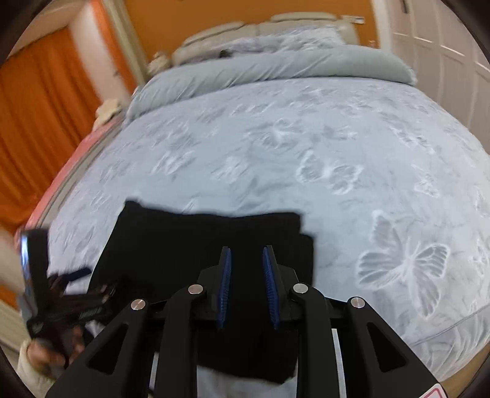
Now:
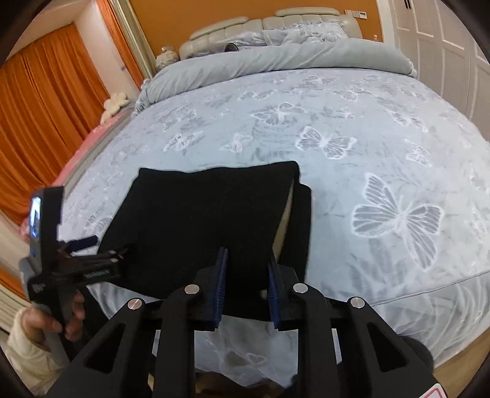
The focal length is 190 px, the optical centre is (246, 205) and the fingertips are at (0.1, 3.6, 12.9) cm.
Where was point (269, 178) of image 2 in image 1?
[267, 227]
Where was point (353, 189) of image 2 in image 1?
[359, 233]
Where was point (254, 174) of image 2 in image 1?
[250, 226]
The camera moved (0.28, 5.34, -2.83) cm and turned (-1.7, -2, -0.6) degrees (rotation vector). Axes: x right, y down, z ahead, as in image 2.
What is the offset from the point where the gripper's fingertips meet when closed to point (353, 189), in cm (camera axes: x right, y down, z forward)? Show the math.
Match in image 1: (359, 233)
Lens distortion: too large to triangulate
Depth by eye ≈ 23.8 cm
Right of the camera ≈ 15.2 cm
Down from the camera ≈ -2.3 cm
From the fingertips = (right, down, depth) - fingertips = (15.2, -2.3, 23.8) - (0.1, 3.6, 12.9) = (15.1, -5.9, 10.9) cm
Between the fingers? no
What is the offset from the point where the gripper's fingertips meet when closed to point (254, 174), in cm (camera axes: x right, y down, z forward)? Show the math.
Match in image 1: (250, 226)
Lens distortion: small
With the camera's turn undone = (250, 226) rotated by (1.7, 2, 0.6) degrees = (256, 220)
Shift in y = 220 - 174 = 46 px
Pixels from centre = 220 - 205 = 15 px
Depth = (focal length * move down - pixels from centre * move ahead) / shift = (190 * 5.34 - 15 * (-2.83)) / 46 = (1014.6 - (-42.45)) / 46 = 1057.05 / 46 = 23.0 cm
Right of the camera = (x - centre x) * depth / focal length = (254 - 246) * 23.0 / 190 = 1.0 cm
Down from the camera = (y - centre y) * depth / focal length = (174 - 205) * 23.0 / 190 = -3.8 cm
From the fingertips = (right, down, depth) - fingertips = (1.0, -3.8, 23.0) - (0.1, 3.6, 12.9) = (0.9, -7.4, 10.1) cm
Between the fingers? no
